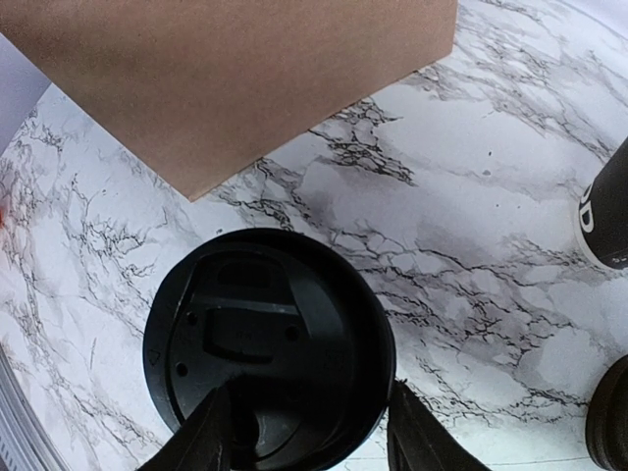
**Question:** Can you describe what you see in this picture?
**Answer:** I see a black takeout-style cup lid between dark gripper fingers, with a brown cardboard-like object behind it and parts of two dark objects at the right, all on a white marbled surface.

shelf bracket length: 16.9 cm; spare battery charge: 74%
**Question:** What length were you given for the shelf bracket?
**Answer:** The shelf bracket's length was given as 16.9 cm.

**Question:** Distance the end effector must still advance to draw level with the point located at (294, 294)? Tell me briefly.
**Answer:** Around 1.7 centimeters forward.

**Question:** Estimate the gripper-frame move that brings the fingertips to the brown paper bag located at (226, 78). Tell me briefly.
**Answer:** About 4.9 centimeters left, 8.9 centimeters up and 14.8 centimeters forward.

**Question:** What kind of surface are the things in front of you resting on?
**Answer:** They are on a white surface with a dark grey marble pattern.

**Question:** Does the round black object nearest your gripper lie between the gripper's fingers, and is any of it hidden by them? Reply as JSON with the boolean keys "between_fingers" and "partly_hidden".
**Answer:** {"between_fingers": true, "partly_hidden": true}

